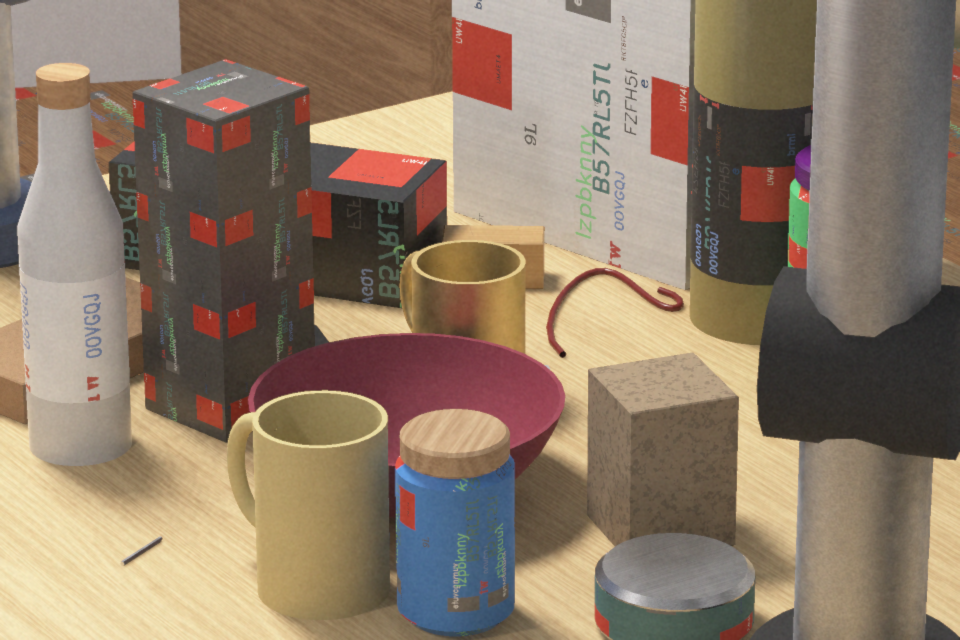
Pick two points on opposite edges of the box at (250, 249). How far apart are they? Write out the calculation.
Actual span ≈ 10.1 cm
Edges: (139, 254), (312, 247)
Span in pixels = sqrt((312 - 139)^2 + (254 - 247)^2) = 173 px
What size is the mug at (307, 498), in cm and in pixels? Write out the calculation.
Actual span ≈ 12.3 cm
Edges: (306, 392), (310, 619)
Span in pixels = sqrt((310 - 306)^2 + (619 - 392)^2) = 227 px
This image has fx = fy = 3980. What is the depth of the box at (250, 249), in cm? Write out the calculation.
Distance = focal length * actual span / span in pixels = 3980 * 10.1 / 173 = 232.4 cm
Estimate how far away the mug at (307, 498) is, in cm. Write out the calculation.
Distance = focal length * actual span / span in pixels = 3980 * 12.3 / 227 = 215.7 cm
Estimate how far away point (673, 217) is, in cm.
251.9
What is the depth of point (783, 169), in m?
2.408
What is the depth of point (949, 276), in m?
2.552
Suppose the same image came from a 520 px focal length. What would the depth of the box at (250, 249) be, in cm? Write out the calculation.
Distance = focal length * actual span / span in pixels = 520 * 10.1 / 173 = 30.4 cm
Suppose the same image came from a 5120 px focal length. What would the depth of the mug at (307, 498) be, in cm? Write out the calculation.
Distance = focal length * actual span / span in pixels = 5120 * 12.3 / 227 = 277.4 cm
